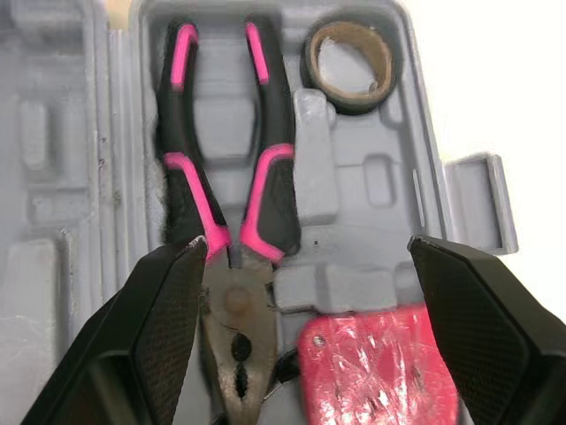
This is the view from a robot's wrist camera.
Question: Looking at this photo, what's the depth of point (x=341, y=158) in m? Round it.
Answer: 0.15 m.

Question: Looking at this photo, what's the depth of point (x=248, y=207) in m? Round it.
Answer: 0.13 m.

Question: Looking at this photo, what's the depth of point (x=22, y=187) in m? Round it.
Answer: 0.13 m.

Question: Looking at this photo, what's the depth of point (x=288, y=336) in m? Round it.
Answer: 0.14 m.

Question: Looking at this photo, what's the depth of point (x=459, y=51) in m? Round it.
Answer: 0.18 m.

Question: Looking at this photo, what's the depth of point (x=491, y=261) in m? Round it.
Answer: 0.07 m.

Question: distance from point (x=491, y=261) to point (x=288, y=336) in m? Round it.
Answer: 0.09 m.

